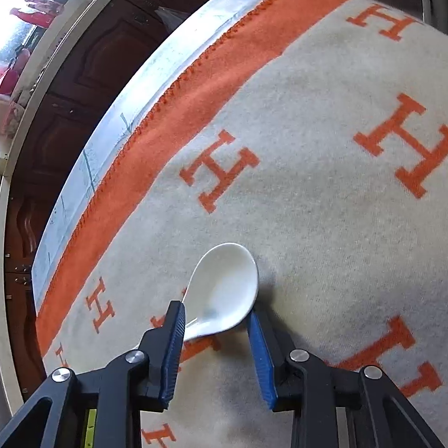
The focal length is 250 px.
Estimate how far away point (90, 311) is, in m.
0.23
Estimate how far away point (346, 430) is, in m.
0.08
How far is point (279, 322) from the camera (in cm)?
11.3
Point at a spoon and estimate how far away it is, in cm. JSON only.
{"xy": [224, 283], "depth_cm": 12.7}
